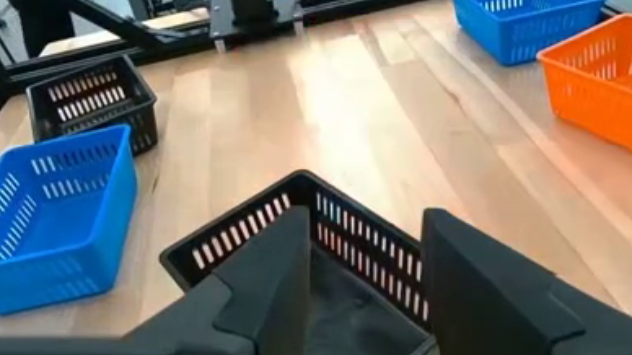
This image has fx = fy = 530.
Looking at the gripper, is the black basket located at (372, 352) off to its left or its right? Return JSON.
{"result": "right"}

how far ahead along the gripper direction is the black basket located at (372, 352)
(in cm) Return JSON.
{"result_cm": 14.4}

